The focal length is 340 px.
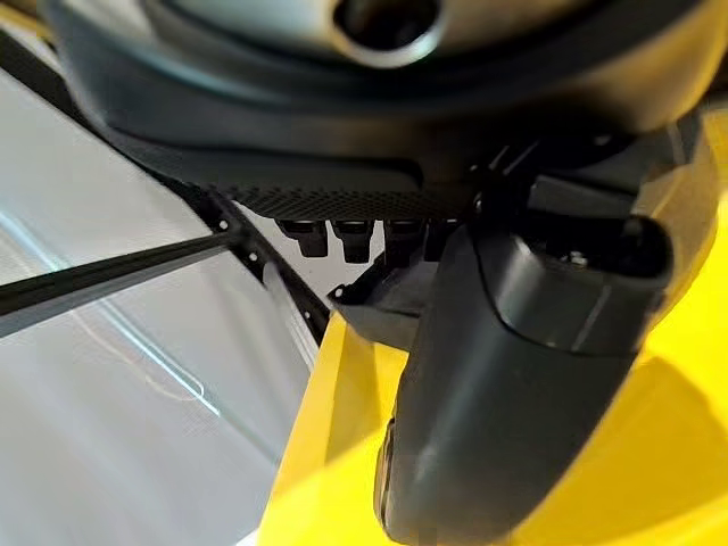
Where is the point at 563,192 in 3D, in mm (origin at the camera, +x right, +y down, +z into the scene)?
(25, -13, 48)

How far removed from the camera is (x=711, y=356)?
114 millimetres

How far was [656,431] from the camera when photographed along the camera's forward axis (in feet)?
0.342

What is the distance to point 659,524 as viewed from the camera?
0.086m

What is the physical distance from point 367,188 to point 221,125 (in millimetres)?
26

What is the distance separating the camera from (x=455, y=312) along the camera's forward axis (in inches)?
2.44

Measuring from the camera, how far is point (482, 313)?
55 mm

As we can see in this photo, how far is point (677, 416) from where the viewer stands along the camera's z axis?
10.5cm

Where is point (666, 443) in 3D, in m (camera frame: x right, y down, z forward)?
(0.084, 0.046, 0.101)

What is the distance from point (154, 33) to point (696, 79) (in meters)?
0.078

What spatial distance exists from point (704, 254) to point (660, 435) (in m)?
0.054

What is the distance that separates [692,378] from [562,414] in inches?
3.57

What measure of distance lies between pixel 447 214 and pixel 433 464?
0.052m

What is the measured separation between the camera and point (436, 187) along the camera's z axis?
0.206 ft

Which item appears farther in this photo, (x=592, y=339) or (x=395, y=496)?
(x=395, y=496)

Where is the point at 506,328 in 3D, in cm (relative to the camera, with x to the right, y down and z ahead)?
(1.9, 0.6, 5.2)

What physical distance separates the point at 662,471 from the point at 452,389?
0.080 m

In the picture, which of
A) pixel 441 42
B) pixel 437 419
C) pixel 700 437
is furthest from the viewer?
pixel 700 437

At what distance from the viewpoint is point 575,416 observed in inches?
2.24

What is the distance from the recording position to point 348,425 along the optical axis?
13.1 centimetres

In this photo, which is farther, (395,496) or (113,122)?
(395,496)

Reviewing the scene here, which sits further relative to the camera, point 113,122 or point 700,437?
point 700,437

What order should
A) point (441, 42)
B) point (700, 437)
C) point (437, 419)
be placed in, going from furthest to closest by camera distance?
point (700, 437), point (437, 419), point (441, 42)
